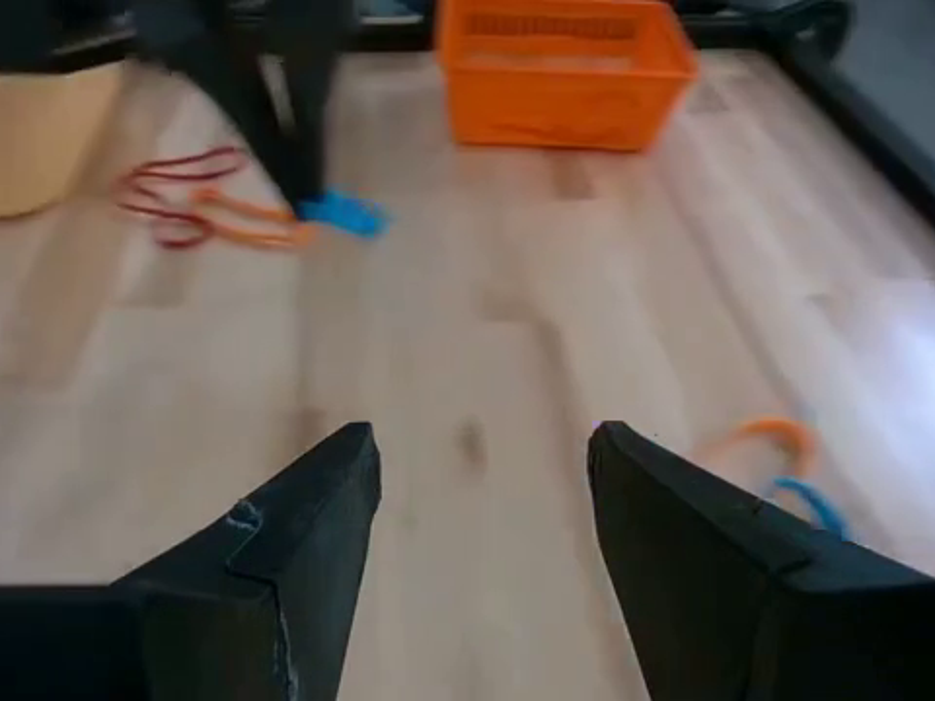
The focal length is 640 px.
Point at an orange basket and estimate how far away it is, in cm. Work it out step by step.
Position in the image: (589, 76)
Edge pixels: (447, 74), (694, 74)
Span in the image = 694 − 447 = 247 px
Physical span ≈ 14.0 cm
Distance = focal length × physical span ÷ span in the image = 640 × 14.0 ÷ 247 = 36.3 cm
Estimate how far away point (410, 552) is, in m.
0.23
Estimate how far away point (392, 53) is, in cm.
49.5
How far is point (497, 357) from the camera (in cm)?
28.6
